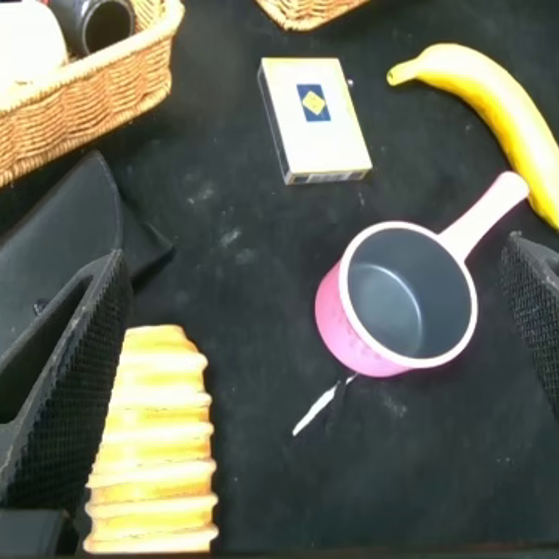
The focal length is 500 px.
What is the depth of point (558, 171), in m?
0.39
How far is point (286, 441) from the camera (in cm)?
29.0
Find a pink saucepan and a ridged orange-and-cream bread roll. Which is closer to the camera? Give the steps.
Pink saucepan: at (396, 300), depth ≈ 33.9 cm
Ridged orange-and-cream bread roll: at (151, 503), depth ≈ 22.6 cm
Depths: 22.6 < 33.9
Closer to the camera: ridged orange-and-cream bread roll
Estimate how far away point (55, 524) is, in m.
0.06
